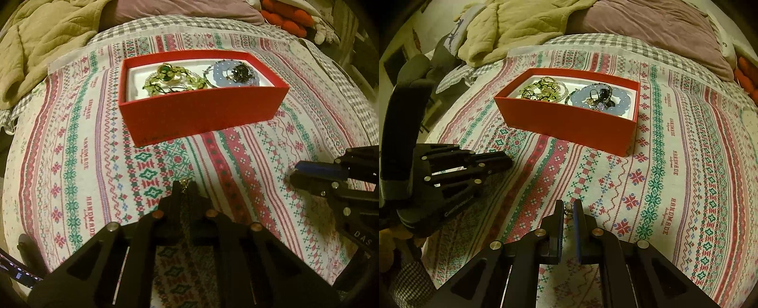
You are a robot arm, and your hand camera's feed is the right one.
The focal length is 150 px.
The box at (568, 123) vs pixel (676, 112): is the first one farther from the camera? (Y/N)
N
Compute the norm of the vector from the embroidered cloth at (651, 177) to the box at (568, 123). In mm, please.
111 mm
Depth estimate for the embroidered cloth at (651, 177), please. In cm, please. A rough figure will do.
15 cm
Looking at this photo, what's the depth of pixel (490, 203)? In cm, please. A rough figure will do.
15 cm
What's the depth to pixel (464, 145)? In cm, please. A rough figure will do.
21 cm
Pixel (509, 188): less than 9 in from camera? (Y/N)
Y
